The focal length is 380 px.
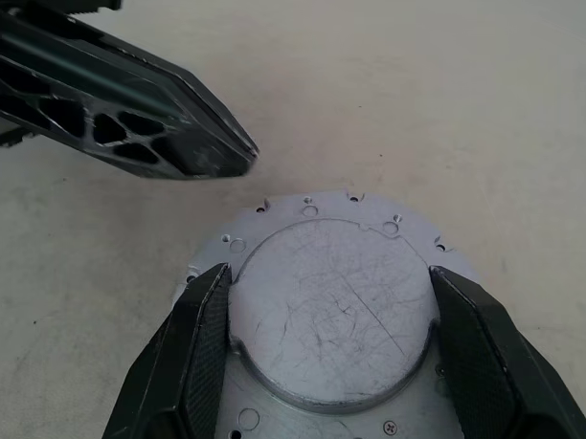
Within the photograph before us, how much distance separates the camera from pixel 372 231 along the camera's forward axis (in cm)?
11.2

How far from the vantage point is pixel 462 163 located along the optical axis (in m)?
0.173

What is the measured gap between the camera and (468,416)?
7.5 centimetres

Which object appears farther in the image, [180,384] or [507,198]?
[507,198]

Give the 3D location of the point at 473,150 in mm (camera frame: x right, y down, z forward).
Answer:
(85, -33, 178)

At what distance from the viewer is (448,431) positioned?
0.082 m

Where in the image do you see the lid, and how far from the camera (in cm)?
(332, 318), 9.4 cm

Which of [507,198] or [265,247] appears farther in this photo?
[507,198]

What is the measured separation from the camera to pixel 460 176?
16.8 centimetres

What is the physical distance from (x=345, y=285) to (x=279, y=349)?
0.024m

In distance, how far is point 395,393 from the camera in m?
0.086

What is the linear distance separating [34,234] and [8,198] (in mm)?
26

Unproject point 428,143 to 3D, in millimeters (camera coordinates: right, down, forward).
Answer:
(65, -36, 180)

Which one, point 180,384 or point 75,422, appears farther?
point 75,422

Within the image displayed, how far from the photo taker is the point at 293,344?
3.55 inches

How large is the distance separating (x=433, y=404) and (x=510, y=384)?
0.083ft

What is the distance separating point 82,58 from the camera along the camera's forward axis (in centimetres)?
8.1

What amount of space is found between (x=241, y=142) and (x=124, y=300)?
6.9 cm
